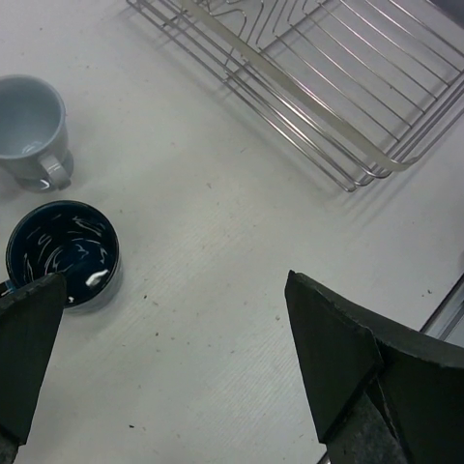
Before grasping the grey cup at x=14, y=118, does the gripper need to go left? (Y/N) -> Y.
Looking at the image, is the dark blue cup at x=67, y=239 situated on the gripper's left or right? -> Confirmed: left.
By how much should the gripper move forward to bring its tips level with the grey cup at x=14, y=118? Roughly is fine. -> It's 24 cm.
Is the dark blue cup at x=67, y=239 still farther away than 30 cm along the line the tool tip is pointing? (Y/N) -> N.
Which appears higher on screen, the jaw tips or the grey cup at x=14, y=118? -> In the frame, the grey cup at x=14, y=118 appears higher than the jaw tips.
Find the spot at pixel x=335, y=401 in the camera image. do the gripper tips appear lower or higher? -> The gripper tips are higher in the camera image.
